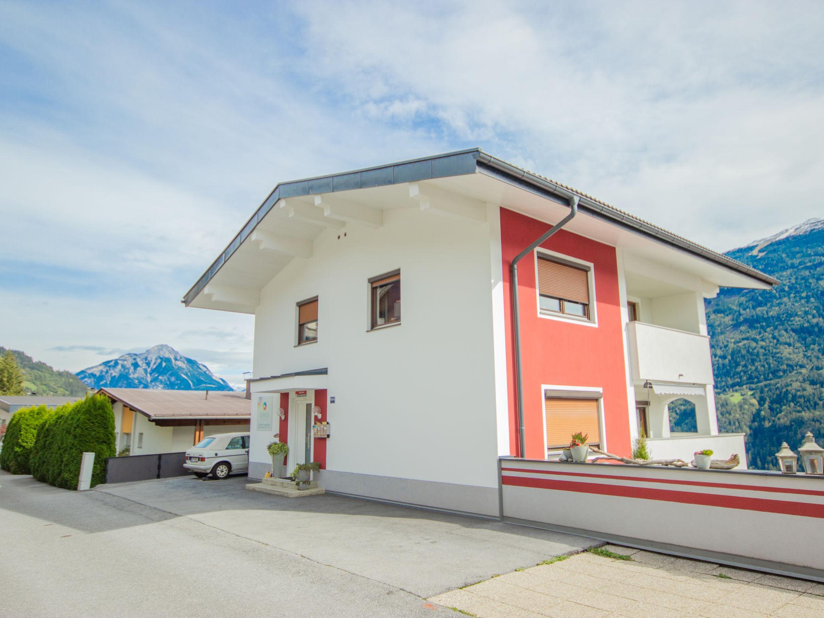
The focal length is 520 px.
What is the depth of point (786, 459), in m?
6.059
